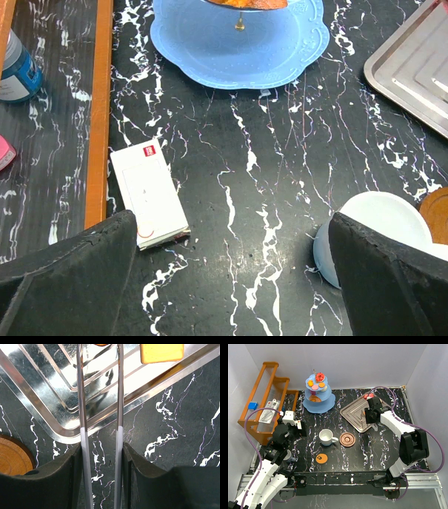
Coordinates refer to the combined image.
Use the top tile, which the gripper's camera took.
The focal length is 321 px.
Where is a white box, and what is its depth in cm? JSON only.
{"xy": [149, 194], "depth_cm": 33.8}
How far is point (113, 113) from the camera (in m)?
0.41
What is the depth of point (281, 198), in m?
0.38
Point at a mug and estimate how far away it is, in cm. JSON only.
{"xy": [377, 218], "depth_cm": 29.4}
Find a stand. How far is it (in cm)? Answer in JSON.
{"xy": [240, 52], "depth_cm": 46.0}
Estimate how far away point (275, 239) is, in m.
0.36
